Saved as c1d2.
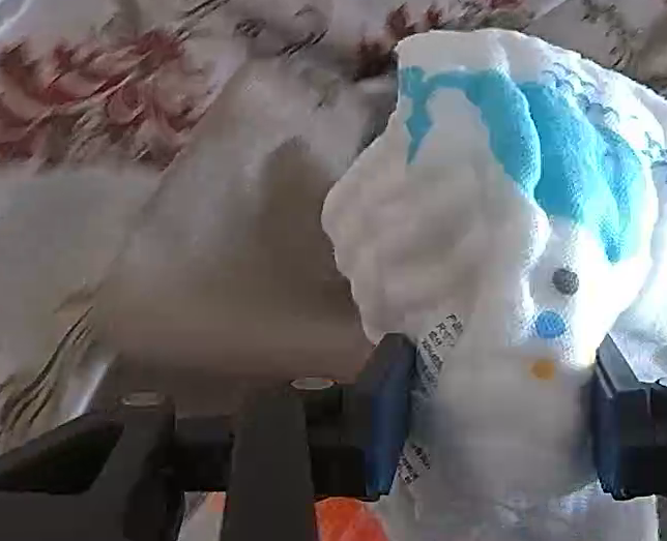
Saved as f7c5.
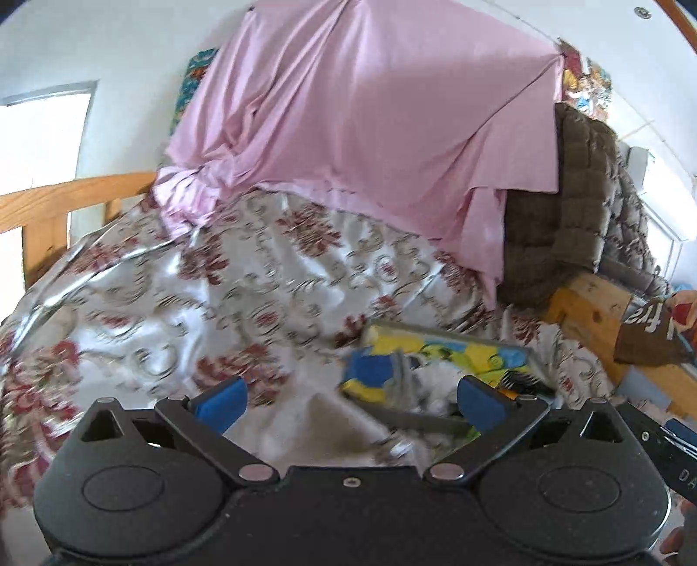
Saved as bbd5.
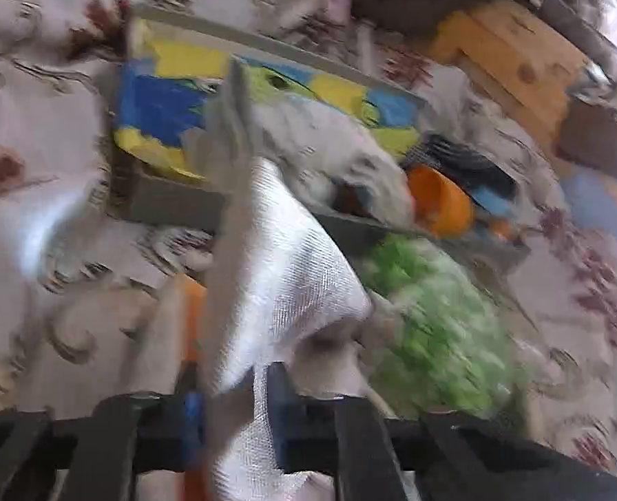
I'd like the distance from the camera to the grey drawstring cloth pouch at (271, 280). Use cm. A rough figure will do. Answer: 14
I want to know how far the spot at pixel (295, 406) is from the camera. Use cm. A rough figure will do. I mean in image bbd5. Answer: 11
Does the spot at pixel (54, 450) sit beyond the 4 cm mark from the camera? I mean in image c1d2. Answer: yes
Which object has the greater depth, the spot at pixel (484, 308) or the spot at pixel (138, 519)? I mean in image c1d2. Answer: spot at pixel (484, 308)
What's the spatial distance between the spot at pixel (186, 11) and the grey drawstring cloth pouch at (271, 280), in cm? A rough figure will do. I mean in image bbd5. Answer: 42
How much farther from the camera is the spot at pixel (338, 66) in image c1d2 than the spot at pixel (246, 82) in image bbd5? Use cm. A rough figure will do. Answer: 21
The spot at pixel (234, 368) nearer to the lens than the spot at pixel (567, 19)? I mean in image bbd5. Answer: yes
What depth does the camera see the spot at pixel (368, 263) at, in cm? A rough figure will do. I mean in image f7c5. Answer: 71
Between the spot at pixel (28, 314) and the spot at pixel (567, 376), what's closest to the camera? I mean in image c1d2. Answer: spot at pixel (567, 376)
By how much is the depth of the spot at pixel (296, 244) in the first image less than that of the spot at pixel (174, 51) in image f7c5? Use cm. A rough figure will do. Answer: 59
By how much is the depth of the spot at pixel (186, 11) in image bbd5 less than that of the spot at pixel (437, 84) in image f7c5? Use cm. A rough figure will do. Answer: 48
